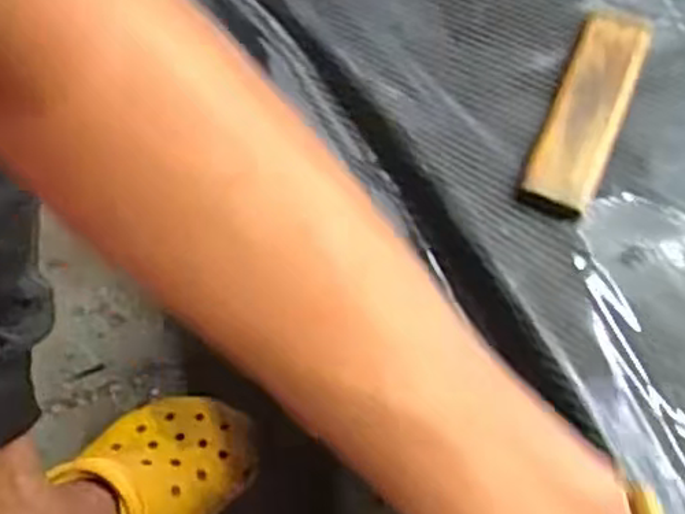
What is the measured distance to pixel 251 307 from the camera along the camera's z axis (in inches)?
9.61

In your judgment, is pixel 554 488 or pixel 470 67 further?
pixel 470 67

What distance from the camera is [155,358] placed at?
756 mm

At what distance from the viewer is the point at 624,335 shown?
432 millimetres

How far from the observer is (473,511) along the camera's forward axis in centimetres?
25.0

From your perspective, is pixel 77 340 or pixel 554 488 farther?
pixel 77 340

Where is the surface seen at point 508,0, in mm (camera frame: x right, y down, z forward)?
(108, -167, 566)

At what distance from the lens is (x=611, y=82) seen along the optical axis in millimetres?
499

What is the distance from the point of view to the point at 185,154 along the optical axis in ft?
0.758

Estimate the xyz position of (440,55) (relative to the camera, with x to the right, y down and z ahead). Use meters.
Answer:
(0.061, -0.124, 0.538)

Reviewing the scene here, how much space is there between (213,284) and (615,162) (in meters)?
0.319

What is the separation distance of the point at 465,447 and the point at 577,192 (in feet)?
0.825

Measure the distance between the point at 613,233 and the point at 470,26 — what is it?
0.570ft

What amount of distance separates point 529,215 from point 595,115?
74 mm

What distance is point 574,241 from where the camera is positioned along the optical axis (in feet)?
1.503

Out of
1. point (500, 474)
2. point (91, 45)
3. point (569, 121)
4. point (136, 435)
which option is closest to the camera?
point (91, 45)

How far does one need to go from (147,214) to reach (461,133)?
11.36 inches

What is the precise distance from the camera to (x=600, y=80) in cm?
50.2

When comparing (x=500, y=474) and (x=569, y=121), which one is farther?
(x=569, y=121)

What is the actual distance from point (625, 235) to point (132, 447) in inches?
16.09

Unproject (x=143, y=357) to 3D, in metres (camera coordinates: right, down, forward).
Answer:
(-0.173, 0.087, 0.757)

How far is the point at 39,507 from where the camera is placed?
0.564 metres

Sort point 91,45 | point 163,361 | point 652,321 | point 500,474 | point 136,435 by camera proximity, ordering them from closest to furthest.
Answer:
1. point 91,45
2. point 500,474
3. point 652,321
4. point 136,435
5. point 163,361
